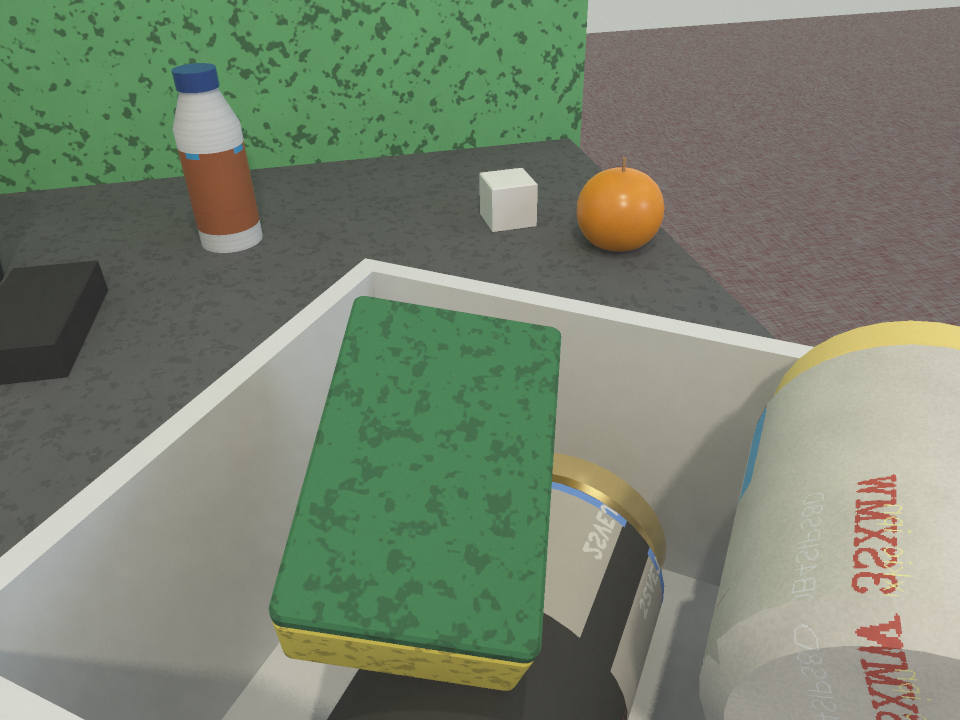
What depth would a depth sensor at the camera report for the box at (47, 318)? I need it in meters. 0.458 meters
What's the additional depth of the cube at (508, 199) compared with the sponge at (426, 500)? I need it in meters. 0.409 meters
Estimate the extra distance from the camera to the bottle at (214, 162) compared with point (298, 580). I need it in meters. 0.376 meters
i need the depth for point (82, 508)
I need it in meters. 0.194 meters
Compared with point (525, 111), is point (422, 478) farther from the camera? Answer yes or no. no
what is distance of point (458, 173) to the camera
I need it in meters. 0.713 meters
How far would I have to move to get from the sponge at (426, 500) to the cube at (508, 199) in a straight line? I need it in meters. 0.441 meters
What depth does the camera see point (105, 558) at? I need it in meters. 0.201 meters
